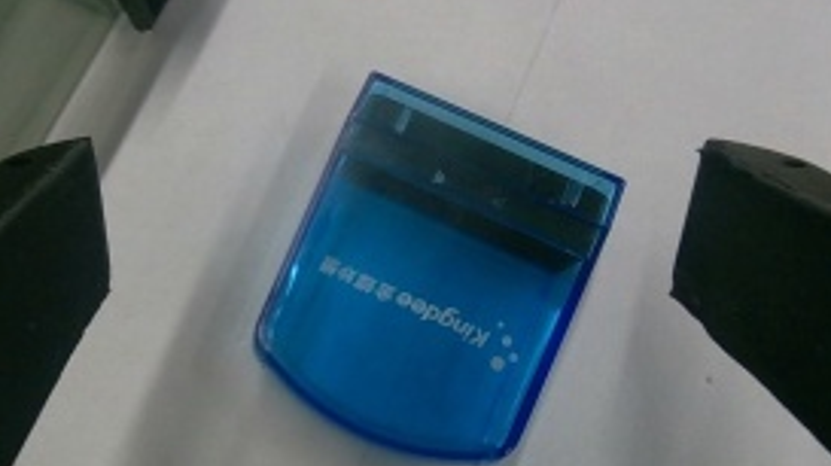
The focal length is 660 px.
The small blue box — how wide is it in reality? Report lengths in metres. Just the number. 0.05
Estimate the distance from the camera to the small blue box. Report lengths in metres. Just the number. 0.11
